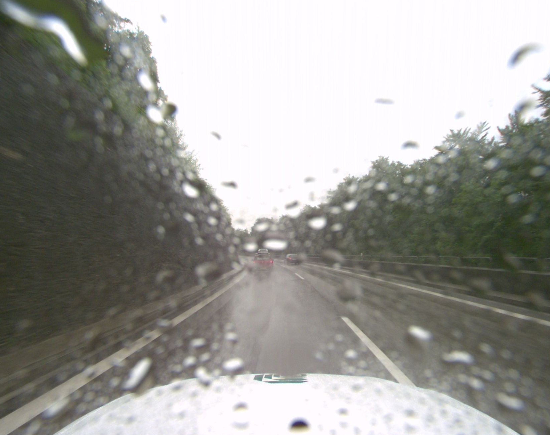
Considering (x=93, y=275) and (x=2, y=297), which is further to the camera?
(x=93, y=275)

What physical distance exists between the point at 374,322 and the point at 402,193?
44.4 metres

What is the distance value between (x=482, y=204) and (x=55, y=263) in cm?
2445

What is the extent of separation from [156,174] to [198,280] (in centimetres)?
510

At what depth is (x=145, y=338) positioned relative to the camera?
5.91 m

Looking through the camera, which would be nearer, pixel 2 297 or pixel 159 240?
pixel 2 297

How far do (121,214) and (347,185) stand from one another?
200 ft

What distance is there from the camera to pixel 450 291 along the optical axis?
11.7 metres

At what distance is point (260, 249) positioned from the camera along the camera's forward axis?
25124 mm

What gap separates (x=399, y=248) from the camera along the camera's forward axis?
36193 millimetres

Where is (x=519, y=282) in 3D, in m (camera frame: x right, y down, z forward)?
(7.34, 1.95, 9.52)

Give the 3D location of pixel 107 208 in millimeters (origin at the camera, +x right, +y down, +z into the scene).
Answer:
(-4505, -218, 8788)

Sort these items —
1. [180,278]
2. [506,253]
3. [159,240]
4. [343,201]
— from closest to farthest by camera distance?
[159,240]
[180,278]
[506,253]
[343,201]

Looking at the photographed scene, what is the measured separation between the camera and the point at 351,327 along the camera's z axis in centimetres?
645

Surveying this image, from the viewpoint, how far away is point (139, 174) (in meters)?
12.0

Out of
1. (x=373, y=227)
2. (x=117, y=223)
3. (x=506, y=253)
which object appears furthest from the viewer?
(x=373, y=227)

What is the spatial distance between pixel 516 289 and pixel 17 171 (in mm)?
12855

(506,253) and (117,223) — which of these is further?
(506,253)

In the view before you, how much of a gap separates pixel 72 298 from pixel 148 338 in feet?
5.62

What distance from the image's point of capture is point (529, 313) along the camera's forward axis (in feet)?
24.5

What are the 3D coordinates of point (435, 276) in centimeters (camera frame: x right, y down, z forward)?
(747, 274, 1478)

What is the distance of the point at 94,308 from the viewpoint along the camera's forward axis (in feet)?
22.4

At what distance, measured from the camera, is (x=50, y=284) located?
5.74m
